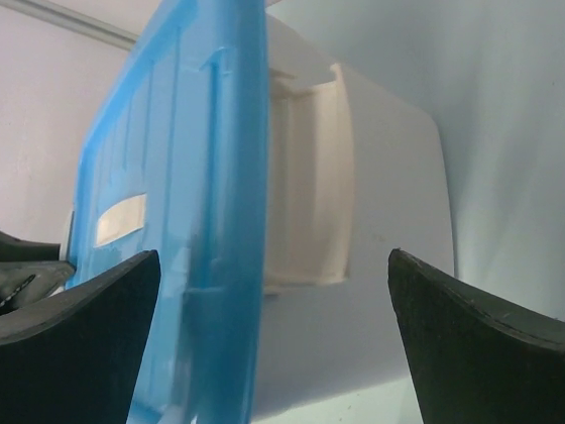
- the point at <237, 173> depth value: 14.4 centimetres
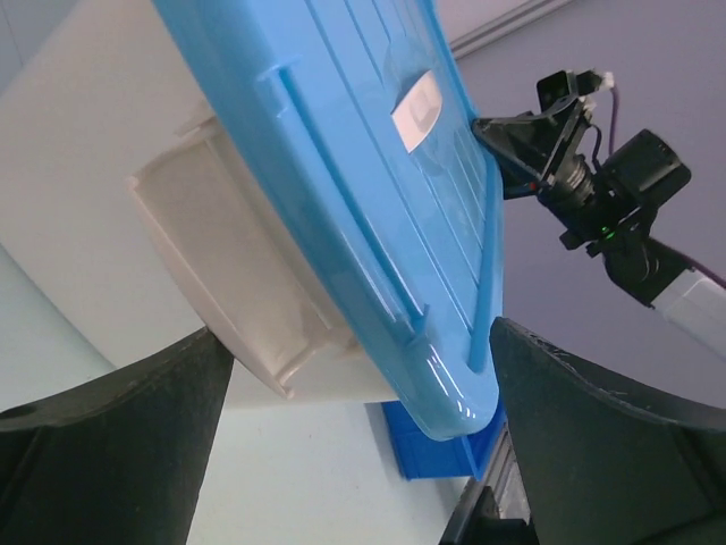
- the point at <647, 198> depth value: 44.0 centimetres
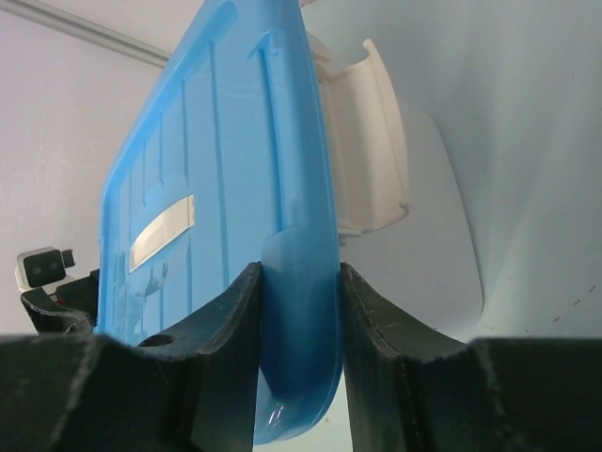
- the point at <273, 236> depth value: 13.9 centimetres
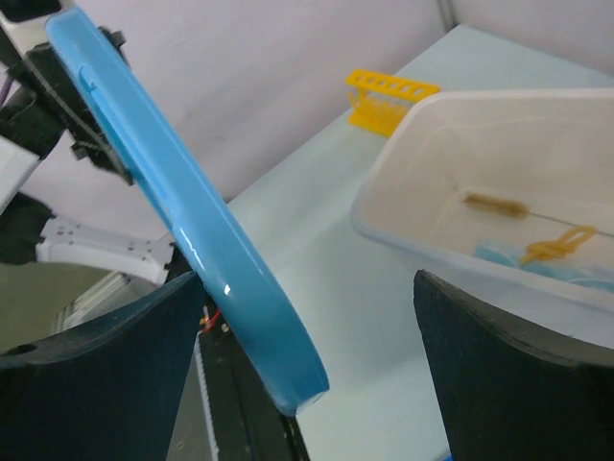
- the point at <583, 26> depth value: 59.4 centimetres
